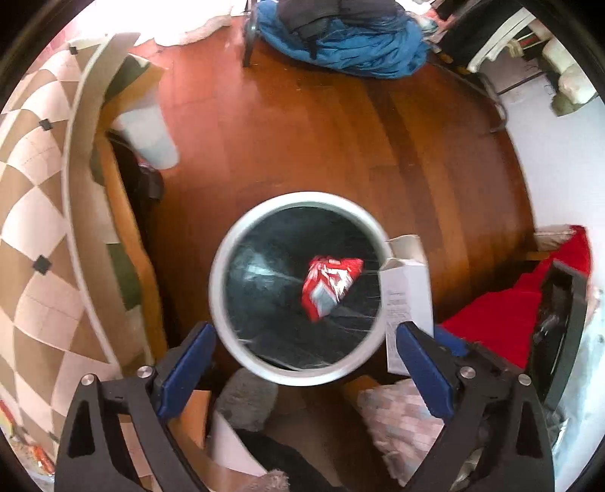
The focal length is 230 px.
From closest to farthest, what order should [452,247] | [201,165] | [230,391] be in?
[230,391] → [201,165] → [452,247]

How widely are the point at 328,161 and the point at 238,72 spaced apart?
0.407m

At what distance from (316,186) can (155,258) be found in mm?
440

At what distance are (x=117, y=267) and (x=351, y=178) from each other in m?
0.581

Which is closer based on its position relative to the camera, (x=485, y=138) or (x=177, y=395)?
(x=177, y=395)

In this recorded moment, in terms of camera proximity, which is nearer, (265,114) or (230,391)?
(230,391)

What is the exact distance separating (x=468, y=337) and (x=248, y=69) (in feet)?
3.232

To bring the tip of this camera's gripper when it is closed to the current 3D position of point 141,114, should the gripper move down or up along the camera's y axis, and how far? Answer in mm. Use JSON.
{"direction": "up", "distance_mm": 282}

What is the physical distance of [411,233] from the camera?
0.659 m

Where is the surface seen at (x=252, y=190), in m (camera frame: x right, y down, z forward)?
(-0.123, -0.158, 0.533)

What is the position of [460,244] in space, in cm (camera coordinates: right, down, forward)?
(59.4, -4.6, 73.3)

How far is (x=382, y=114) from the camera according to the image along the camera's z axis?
2.128 ft

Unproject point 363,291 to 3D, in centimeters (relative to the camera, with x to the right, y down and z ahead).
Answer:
(9.6, 5.6, 36.2)

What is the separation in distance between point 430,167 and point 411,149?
0.319 feet

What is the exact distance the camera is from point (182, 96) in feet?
1.563

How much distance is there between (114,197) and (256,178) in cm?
36.5

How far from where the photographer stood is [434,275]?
0.686m

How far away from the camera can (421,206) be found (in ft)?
2.217

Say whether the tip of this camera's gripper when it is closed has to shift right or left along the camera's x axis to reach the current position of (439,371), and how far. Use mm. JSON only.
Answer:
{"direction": "right", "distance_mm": 50}

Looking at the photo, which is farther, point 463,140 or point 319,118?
point 463,140

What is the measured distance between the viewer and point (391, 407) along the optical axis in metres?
0.332

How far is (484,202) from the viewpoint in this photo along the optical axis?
0.804m

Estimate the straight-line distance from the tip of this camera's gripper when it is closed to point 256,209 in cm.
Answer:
17.0

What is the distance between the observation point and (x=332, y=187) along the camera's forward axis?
59.0 centimetres

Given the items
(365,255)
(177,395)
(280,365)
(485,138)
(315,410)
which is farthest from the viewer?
(485,138)

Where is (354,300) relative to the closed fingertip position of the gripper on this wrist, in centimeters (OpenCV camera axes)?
(8.5, 3.9, 24.9)

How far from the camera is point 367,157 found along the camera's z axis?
0.623 m
